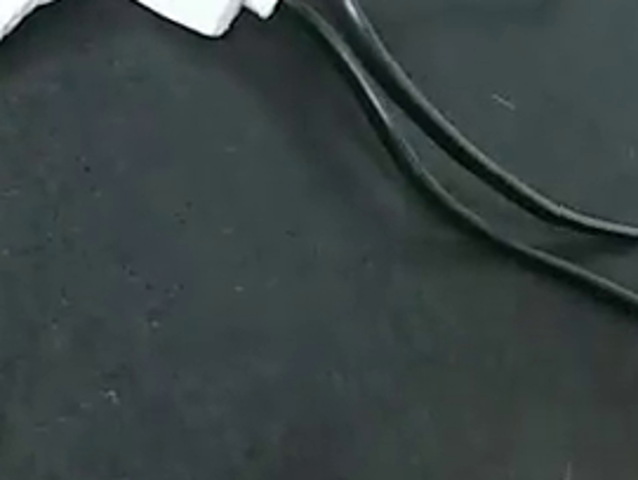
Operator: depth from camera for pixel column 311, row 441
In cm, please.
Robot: The camera is 22.2 centimeters from pixel column 311, row 441.
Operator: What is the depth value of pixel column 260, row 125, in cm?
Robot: About 27.1 centimeters from the camera.
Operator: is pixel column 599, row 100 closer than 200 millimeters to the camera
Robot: Nope.
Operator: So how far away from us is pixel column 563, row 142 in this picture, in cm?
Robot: Approximately 32.8 centimeters.
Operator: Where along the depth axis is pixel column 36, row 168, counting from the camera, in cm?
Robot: Its depth is about 22.9 centimeters.
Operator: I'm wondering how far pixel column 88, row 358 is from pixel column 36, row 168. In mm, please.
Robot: My estimate is 47 millimeters.
